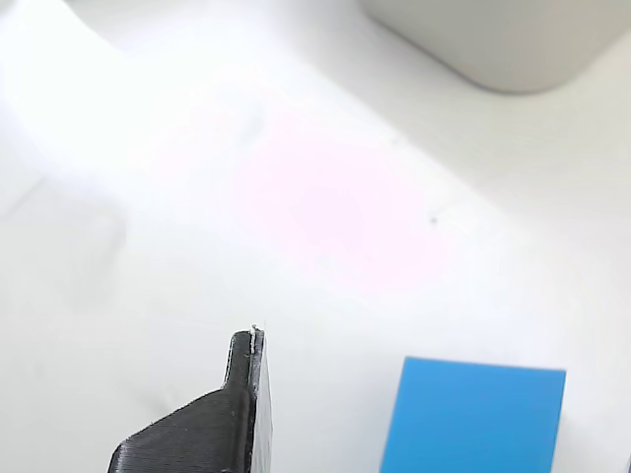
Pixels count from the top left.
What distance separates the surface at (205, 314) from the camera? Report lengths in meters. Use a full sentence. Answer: From the viewpoint of this photo, the surface at (205, 314) is 0.287 m away.
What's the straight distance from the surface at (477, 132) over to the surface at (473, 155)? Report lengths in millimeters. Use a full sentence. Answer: The real-world distance between the surface at (477, 132) and the surface at (473, 155) is approximately 14 mm.
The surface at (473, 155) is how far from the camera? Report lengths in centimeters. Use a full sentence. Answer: The surface at (473, 155) has a depth from the camera of 29.7 cm.
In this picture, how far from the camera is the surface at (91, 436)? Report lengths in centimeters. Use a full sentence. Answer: From the lens, the surface at (91, 436) is about 26.8 cm away.
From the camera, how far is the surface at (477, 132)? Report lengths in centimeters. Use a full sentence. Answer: The surface at (477, 132) appears at a camera distance of 30.3 cm.
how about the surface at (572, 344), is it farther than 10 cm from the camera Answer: yes
